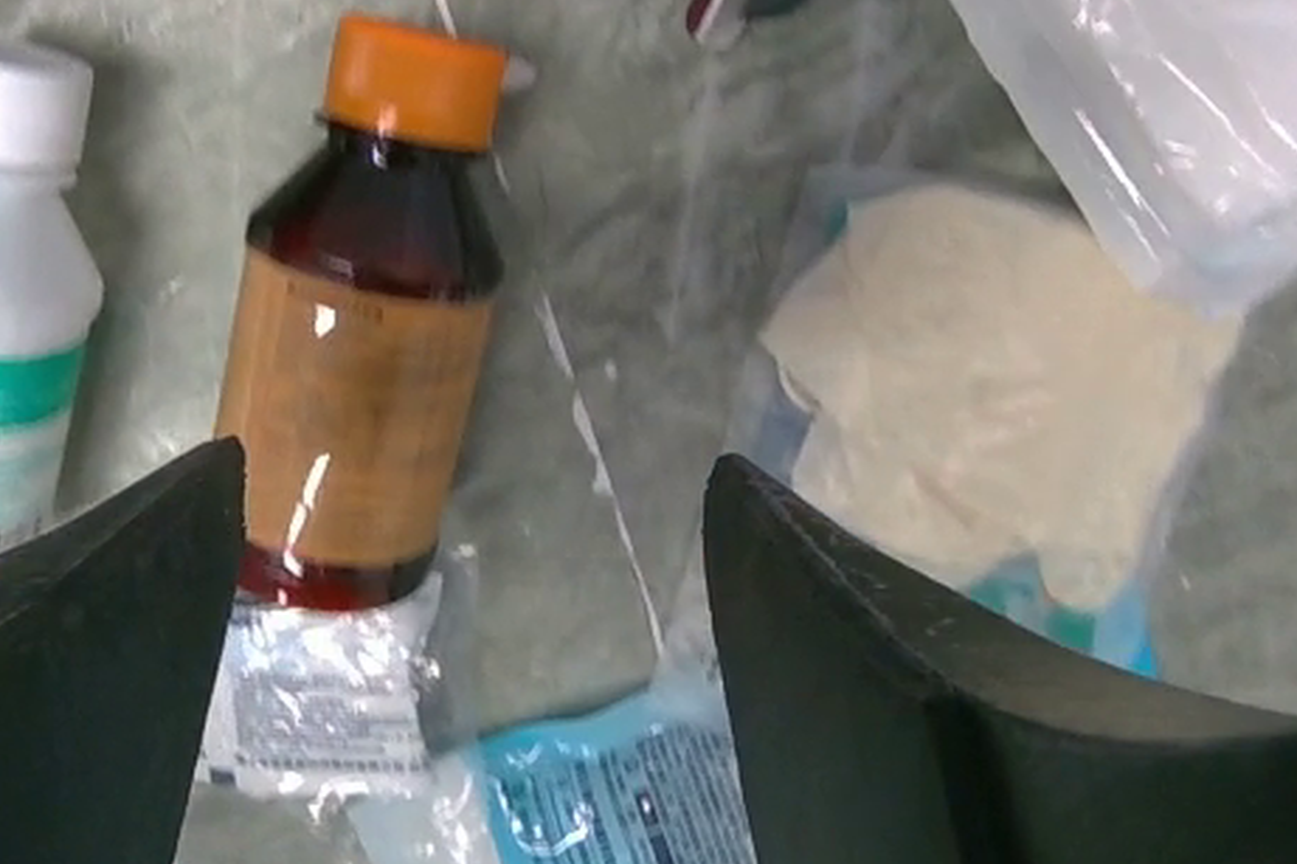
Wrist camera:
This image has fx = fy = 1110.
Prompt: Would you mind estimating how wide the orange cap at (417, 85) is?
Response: 17mm

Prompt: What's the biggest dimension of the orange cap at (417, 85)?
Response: 27mm

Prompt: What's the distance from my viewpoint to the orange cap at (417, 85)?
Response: 172mm

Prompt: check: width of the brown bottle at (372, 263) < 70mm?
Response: yes

